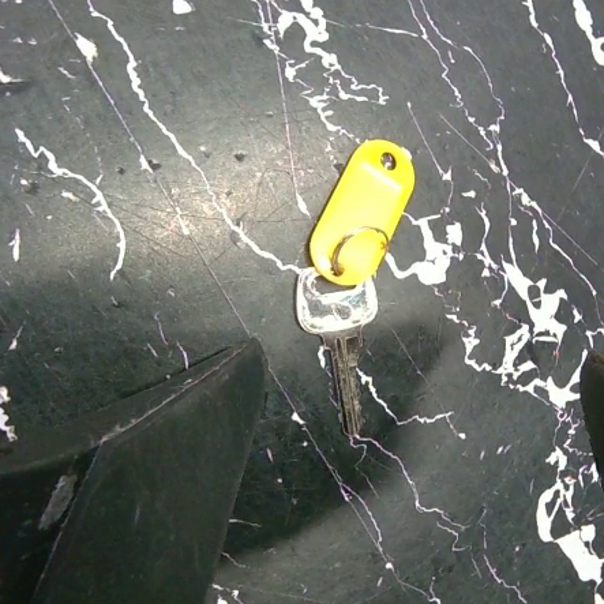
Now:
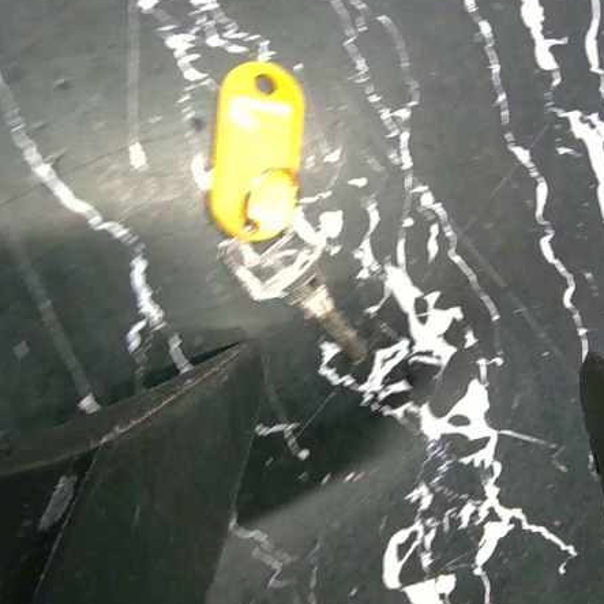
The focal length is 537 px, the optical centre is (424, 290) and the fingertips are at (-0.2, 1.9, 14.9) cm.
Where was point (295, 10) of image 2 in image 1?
[399, 55]
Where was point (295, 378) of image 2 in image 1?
[446, 370]
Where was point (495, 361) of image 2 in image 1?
[599, 331]
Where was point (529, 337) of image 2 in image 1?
out of view
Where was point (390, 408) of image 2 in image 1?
[523, 385]
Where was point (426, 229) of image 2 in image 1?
[529, 225]
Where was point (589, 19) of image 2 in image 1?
out of view
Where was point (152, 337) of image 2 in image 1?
[337, 354]
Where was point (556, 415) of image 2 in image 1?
out of view
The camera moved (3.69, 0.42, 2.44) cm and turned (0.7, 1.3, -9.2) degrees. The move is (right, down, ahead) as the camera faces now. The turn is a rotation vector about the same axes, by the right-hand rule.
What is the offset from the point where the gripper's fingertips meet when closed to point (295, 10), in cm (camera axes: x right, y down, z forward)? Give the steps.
In image 1: (399, 55)
Lens distortion: small
Without the rotation = (399, 55) rotated by (-0.7, -1.3, 9.2) degrees = (424, 61)
Disparity in x = 424 - 295 = 129 px
Pixels from centre = 424 - 424 = 0 px
Depth = (focal length * move right - pixels from centre * move ahead) / disparity = (537 * 3.69 - 0 * 2.44) / 129 = (1981.53 - 0) / 129 = 1981.53 / 129 = 15.4 cm
Right of the camera = (x - centre x) * depth / focal length = (295 - 424) * 15.4 / 537 = -3.7 cm
Down from the camera = (y - centre y) * depth / focal length = (10 - 290) * 15.4 / 537 = -8.0 cm
Offset = (right, down, depth) - fingertips = (-3.7, -8.0, 15.4) - (-0.2, 1.9, 14.9) = (-3.5, -9.9, 0.5) cm
Would closing now pinch that exact spot? no
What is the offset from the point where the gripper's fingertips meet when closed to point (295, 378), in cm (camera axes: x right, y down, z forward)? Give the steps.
In image 1: (446, 370)
Lens distortion: small
Without the rotation = (446, 370) rotated by (-0.7, -1.3, 9.2) degrees = (420, 378)
Disparity in x = 420 - 295 = 125 px
Pixels from centre = 420 - 424 = -4 px
Depth = (focal length * move right - pixels from centre * move ahead) / disparity = (537 * 3.69 - (-4) * 2.44) / 125 = (1981.53 - (-9.76)) / 125 = 1991.29 / 125 = 15.9 cm
Right of the camera = (x - centre x) * depth / focal length = (295 - 424) * 15.9 / 537 = -3.8 cm
Down from the camera = (y - centre y) * depth / focal length = (378 - 290) * 15.9 / 537 = 2.6 cm
Offset = (right, down, depth) - fingertips = (-3.8, 2.6, 15.9) - (-0.2, 1.9, 14.9) = (-3.6, 0.7, 1.0) cm
Would closing now pinch that exact spot? maybe
